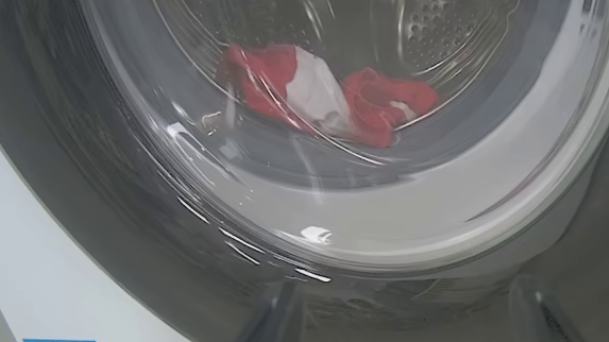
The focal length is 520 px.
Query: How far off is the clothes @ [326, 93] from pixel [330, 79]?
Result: 1.3cm
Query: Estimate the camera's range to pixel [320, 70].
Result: 46.2cm
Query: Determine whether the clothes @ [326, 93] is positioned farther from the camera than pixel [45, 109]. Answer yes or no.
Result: yes
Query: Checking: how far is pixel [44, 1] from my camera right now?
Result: 36.5cm
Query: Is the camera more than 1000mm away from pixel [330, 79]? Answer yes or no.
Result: no
